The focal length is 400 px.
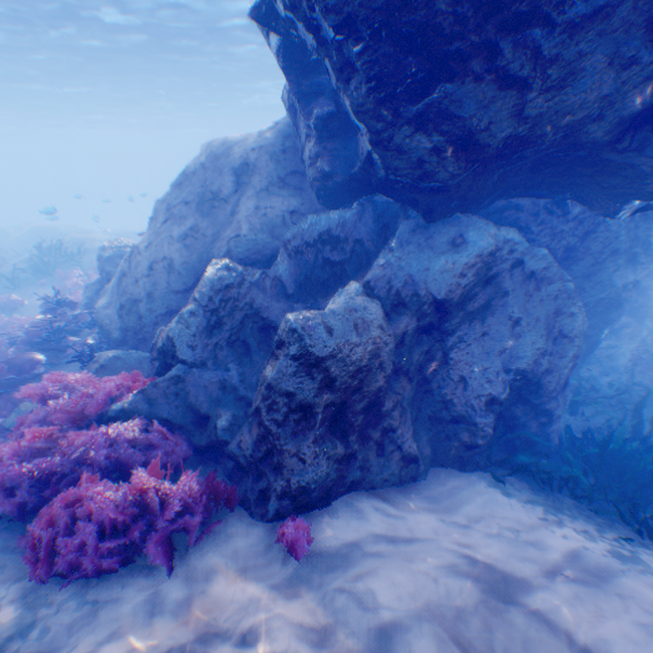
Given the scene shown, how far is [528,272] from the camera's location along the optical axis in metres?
6.45

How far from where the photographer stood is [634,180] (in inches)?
205

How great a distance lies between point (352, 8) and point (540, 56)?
2013 mm

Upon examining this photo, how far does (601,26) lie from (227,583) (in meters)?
6.42

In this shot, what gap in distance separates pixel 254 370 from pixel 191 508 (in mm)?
2224

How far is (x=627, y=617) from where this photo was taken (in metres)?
3.53

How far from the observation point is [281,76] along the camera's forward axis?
107 feet

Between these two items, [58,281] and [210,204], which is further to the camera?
[58,281]

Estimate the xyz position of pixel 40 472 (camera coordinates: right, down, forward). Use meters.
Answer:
(-3.32, 1.70, 4.48)

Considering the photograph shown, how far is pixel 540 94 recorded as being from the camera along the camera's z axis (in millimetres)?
4415

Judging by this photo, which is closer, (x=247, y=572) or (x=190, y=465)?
(x=247, y=572)

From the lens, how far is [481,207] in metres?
6.95

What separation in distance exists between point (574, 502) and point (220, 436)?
530 centimetres

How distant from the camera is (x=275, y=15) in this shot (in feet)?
18.3

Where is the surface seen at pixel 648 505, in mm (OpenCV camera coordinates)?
(5108, 2851, 6316)

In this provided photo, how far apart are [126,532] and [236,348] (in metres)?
2.89

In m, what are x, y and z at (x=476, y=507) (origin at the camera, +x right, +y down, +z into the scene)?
(1.98, 2.41, 5.22)

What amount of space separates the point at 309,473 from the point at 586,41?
5.32 meters

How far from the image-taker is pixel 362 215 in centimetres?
682

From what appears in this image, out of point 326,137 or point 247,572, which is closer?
point 247,572

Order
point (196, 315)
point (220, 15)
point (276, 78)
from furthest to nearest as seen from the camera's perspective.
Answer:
1. point (276, 78)
2. point (220, 15)
3. point (196, 315)

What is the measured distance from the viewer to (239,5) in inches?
745

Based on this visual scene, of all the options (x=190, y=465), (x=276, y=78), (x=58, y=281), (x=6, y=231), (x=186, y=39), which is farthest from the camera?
(x=276, y=78)
